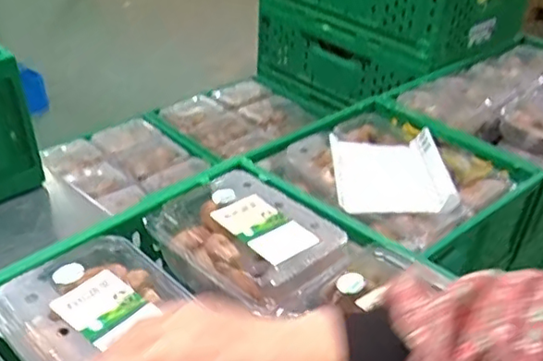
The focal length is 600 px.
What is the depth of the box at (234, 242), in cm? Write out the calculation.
Edges: (150, 214), (305, 308)
Actual size ≈ 17.3 cm
Size in pixels = √((305 - 150)² + (308 - 214)²) = 181 px
Distance from the camera = focal length × actual size / size in pixels = 600 × 17.3 / 181 = 57.3 cm
